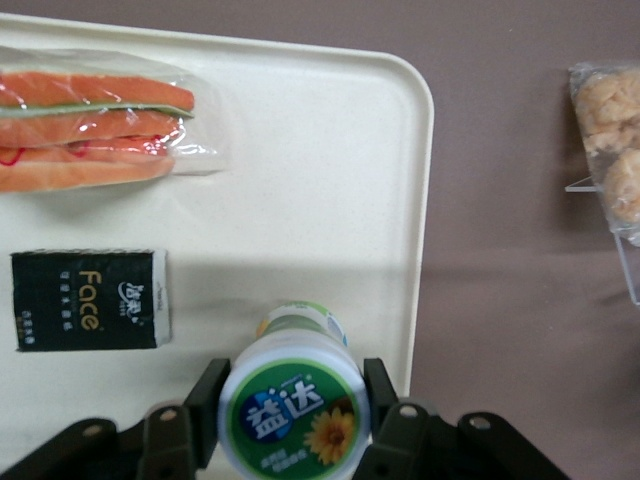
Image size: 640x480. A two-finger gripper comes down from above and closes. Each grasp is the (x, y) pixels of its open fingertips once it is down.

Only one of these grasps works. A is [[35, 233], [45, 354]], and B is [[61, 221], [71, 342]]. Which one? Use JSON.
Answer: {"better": "A", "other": "blocked"}

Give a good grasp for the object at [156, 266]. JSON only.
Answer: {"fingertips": [[36, 233], [135, 355]]}

